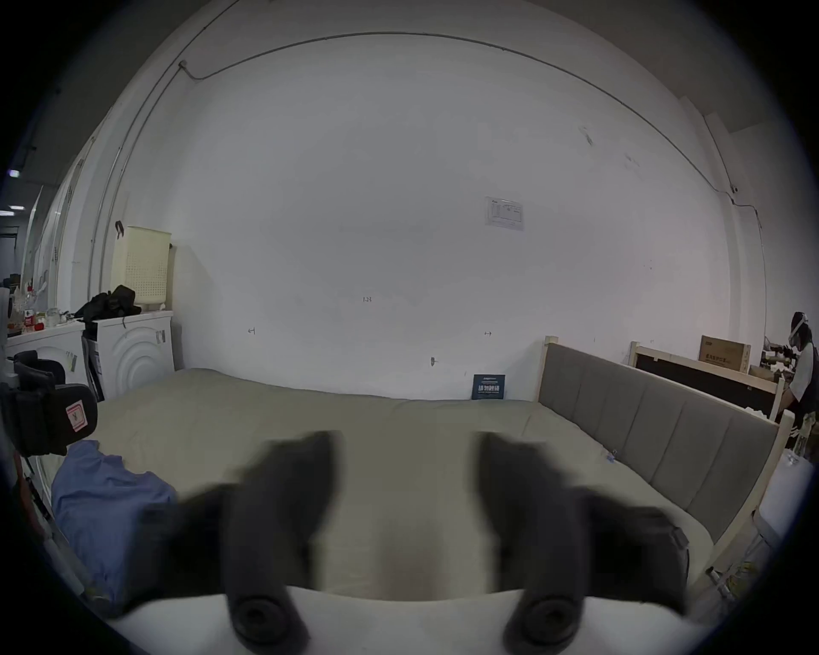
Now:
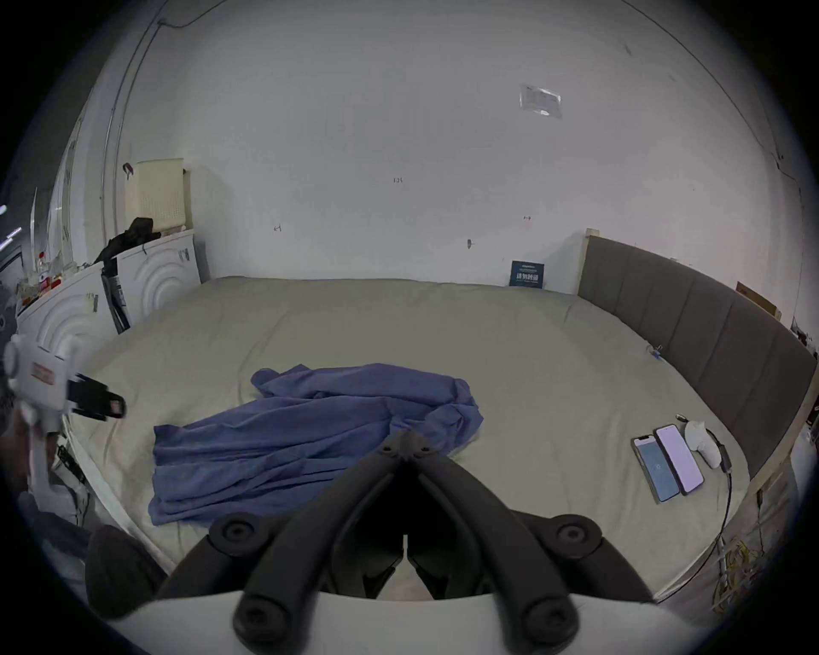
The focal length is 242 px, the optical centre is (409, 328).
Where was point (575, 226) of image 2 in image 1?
[534, 335]
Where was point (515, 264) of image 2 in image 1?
[476, 377]
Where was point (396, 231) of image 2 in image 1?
[363, 349]
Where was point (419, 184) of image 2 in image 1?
[386, 304]
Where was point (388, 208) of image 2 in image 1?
[357, 327]
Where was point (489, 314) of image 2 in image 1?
[448, 440]
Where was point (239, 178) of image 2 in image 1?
[219, 271]
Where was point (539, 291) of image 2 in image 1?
[500, 402]
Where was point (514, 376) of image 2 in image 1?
[467, 508]
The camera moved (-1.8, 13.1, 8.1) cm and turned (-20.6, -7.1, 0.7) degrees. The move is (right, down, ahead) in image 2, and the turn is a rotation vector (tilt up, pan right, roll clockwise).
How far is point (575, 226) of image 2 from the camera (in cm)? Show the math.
In image 1: (534, 335)
Lens distortion: too large to triangulate
Depth by eye ≈ 96.2 cm
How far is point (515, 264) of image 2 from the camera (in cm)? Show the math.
In image 1: (476, 377)
Lens distortion: too large to triangulate
Depth by eye ≈ 108.5 cm
